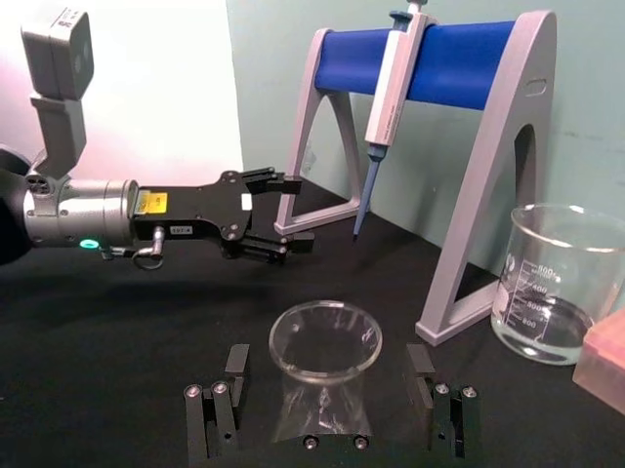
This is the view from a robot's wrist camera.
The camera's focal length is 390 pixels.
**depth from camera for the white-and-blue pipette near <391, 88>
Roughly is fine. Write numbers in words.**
Thirty-six centimetres

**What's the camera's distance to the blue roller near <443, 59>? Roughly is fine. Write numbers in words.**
Thirty-four centimetres

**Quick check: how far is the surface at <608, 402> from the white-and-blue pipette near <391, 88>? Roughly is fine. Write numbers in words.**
Thirty-one centimetres

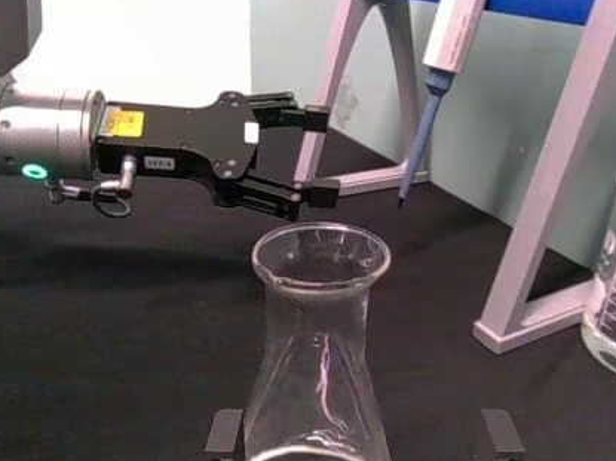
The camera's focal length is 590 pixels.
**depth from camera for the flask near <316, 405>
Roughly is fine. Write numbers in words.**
Nineteen centimetres

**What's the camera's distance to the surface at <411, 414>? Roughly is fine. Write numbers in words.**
Thirty-three centimetres

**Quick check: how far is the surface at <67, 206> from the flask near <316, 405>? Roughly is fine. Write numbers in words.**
Forty-six centimetres

